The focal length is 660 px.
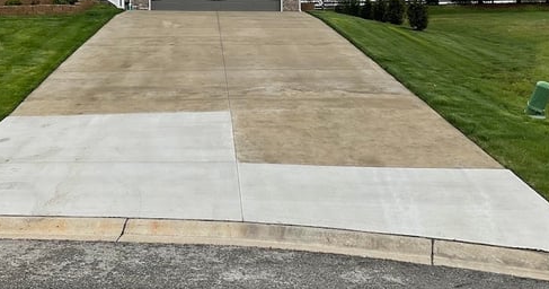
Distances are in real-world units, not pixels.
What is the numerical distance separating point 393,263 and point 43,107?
7.37m

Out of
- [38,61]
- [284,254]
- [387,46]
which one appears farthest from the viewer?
[387,46]

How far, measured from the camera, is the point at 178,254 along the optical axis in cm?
580

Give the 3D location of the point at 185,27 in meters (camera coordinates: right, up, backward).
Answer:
(-2.78, 3.64, -20.44)

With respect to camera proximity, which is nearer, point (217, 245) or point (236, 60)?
point (217, 245)

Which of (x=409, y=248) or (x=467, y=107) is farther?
(x=467, y=107)

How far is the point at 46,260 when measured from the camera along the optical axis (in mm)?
5536

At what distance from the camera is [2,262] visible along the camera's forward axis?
5446 mm

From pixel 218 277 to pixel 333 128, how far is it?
5.05 m

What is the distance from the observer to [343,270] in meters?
5.60

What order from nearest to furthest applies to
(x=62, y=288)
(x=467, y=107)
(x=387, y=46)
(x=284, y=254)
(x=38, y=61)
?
1. (x=62, y=288)
2. (x=284, y=254)
3. (x=467, y=107)
4. (x=38, y=61)
5. (x=387, y=46)

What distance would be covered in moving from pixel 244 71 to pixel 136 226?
26.4 ft

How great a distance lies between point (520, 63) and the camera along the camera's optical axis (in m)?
18.5

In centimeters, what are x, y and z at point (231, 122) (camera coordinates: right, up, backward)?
(-67, 34, -1021)

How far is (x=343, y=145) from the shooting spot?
362 inches

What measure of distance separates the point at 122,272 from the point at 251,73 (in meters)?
8.93

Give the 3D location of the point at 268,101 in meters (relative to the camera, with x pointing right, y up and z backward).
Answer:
(-0.10, 0.76, -11.54)

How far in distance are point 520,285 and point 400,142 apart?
407cm

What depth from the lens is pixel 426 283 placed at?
17.7ft

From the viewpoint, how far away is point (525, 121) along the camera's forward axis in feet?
35.7

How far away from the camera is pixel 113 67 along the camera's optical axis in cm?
1434

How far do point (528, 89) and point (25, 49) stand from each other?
1170 centimetres

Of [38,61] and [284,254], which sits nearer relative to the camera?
[284,254]
